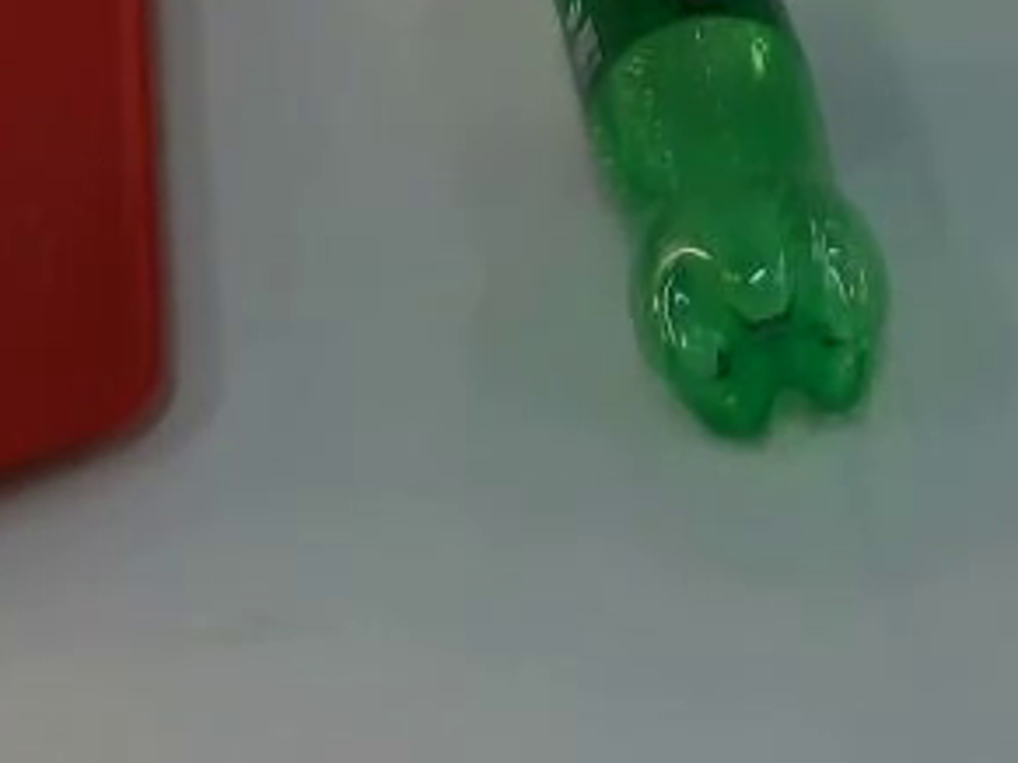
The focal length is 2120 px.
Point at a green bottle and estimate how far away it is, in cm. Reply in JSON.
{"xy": [757, 278], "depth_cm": 48.7}
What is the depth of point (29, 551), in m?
0.509
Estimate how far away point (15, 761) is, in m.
0.469
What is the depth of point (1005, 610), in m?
0.481
